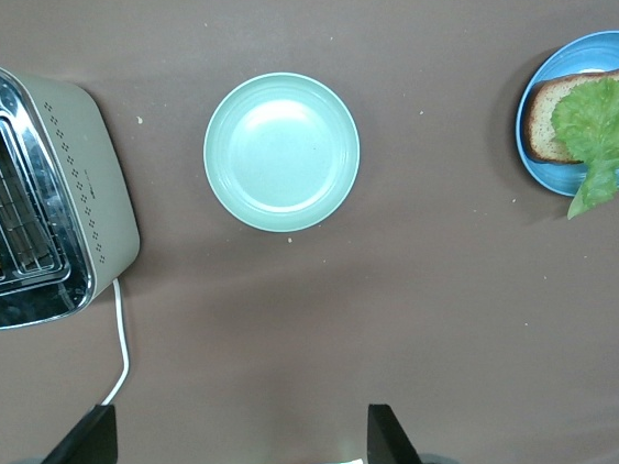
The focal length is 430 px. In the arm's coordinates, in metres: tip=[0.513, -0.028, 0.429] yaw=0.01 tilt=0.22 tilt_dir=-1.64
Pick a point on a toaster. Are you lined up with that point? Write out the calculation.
Toaster: pixel (26, 136)
Going straight down, the gripper lands at: (268, 202)
Offset right in the picture ≈ -0.213 m
Offset up in the picture ≈ 0.096 m
Picture right, in the arm's axes = (cos(yaw), sin(yaw)) = (cos(0.01), sin(0.01)) = (1.000, 0.010)
Picture up, in the arm's axes = (-sin(yaw), cos(yaw)) = (-0.010, 1.000)
Move = offset right × picture right + offset up × picture up = -0.213 × (1.000, 0.010) + 0.096 × (-0.010, 1.000) = (-0.214, 0.094) m
New position = tip + move = (0.513, -0.028) + (-0.214, 0.094) = (0.299, 0.066) m
Length of the move = √((-0.214)² + 0.094²) = 0.234 m
Lined up (within 0.02 m)? 0.234 ≥ 0.02, so no
